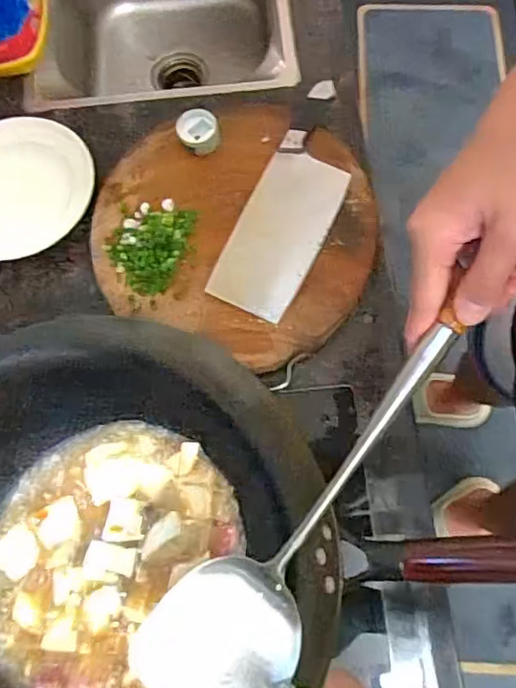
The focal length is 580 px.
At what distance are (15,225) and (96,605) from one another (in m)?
0.42

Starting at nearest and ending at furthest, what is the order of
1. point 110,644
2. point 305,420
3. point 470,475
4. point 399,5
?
point 110,644 < point 305,420 < point 470,475 < point 399,5

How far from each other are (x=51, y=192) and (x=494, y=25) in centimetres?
176.7

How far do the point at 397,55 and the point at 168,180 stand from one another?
127.5cm

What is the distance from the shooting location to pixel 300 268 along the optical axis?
2.202ft

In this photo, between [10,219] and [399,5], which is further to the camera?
[399,5]

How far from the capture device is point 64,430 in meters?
0.59

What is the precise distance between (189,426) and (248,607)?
0.738ft

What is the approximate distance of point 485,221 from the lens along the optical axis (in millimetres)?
318

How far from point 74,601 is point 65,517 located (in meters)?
0.07

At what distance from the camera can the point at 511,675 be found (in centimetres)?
129.0

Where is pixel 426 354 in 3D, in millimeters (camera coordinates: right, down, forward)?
(106, 4, 366)

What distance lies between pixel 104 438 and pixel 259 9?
0.85m

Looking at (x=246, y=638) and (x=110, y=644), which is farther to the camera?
(x=110, y=644)

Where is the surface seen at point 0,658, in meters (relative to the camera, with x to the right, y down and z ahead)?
(-0.216, 0.259, 0.549)

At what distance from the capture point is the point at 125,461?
1.891 feet

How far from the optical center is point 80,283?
0.74 m

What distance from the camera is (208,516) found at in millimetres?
565

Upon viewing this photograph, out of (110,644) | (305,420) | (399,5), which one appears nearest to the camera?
(110,644)

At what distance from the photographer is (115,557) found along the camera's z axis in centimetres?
56.4

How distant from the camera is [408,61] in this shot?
1.64m

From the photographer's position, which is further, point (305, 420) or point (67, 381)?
point (305, 420)

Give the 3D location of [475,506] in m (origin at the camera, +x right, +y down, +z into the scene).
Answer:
(0.466, 0.336, 1.293)
